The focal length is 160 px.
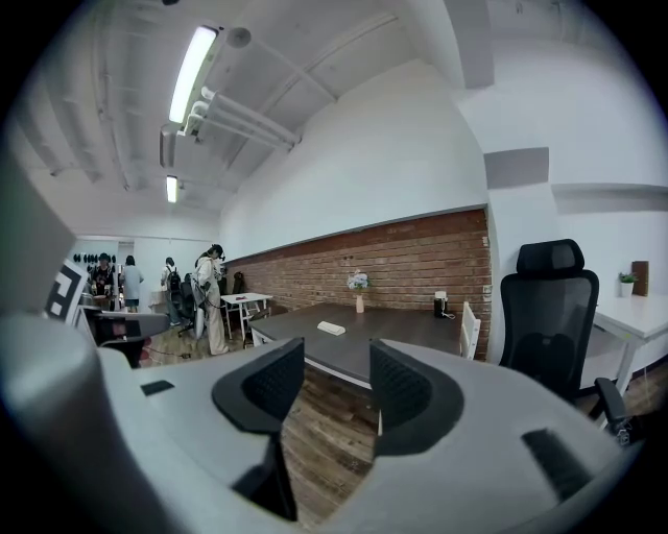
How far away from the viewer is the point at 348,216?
128.1 centimetres

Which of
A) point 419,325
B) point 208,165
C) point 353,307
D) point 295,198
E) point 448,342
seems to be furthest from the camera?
point 208,165

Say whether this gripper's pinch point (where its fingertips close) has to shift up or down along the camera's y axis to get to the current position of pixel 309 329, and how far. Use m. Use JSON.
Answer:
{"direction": "down", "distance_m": 0.341}

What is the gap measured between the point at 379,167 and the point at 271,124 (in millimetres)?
1413

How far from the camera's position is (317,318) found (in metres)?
1.079

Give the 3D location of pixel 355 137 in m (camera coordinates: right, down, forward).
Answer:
(0.183, -1.148, 1.218)

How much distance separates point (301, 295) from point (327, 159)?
1555 millimetres

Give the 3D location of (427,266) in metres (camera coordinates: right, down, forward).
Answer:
(0.651, 0.030, 1.024)

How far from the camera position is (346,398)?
40.18 inches

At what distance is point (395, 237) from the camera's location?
1.176 metres

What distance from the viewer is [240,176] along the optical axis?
277.0 centimetres

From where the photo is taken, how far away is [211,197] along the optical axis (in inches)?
133.63

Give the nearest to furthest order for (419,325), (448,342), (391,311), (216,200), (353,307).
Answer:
(448,342) → (419,325) → (391,311) → (353,307) → (216,200)

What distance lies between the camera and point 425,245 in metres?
1.035

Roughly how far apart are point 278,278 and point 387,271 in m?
1.592

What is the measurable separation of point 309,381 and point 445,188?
1.882 metres

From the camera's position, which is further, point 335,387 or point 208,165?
point 208,165

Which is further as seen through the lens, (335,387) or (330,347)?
(335,387)

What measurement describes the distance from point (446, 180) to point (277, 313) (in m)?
2.025

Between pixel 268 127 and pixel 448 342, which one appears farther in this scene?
pixel 268 127

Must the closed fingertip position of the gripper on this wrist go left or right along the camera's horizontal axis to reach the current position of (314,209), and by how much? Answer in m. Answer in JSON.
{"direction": "left", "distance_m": 0.201}

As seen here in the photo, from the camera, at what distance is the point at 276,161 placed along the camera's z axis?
2095mm

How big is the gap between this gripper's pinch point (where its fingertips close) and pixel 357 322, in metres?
0.909

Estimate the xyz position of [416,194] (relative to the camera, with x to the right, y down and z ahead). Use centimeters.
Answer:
(54.1, -45.1, 93.3)

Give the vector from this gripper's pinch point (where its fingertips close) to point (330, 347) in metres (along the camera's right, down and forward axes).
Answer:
(-0.015, 0.327, 0.542)

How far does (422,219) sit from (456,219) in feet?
0.789

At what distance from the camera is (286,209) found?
1.847 metres
